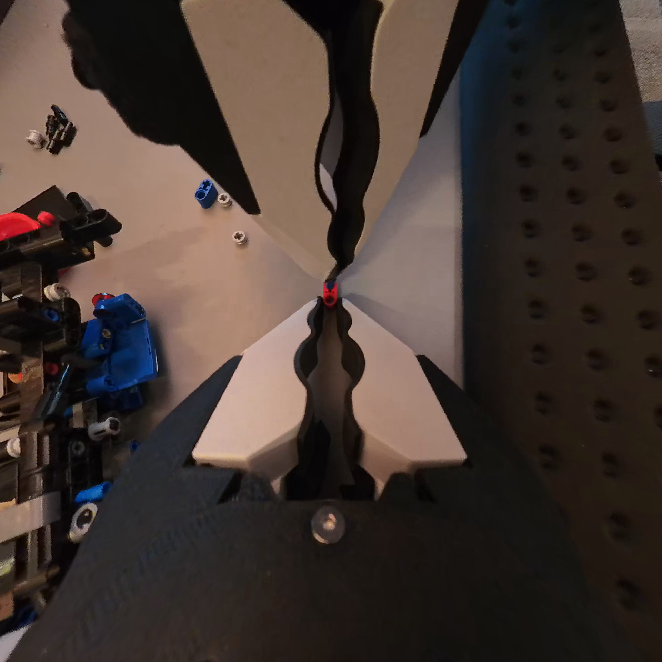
Operator: Could you check which is nearer to the camera, pixel (641, 629) or pixel (445, 230)? Tell me briefly.
Robot: It's pixel (641, 629).
Operator: quick q: pixel (517, 254) under 6 cm from the cam? True or false?
Robot: False
Operator: Is it pixel (509, 307) or pixel (254, 479) that's farther from the camera? Tell me briefly.
Robot: Probably pixel (509, 307).
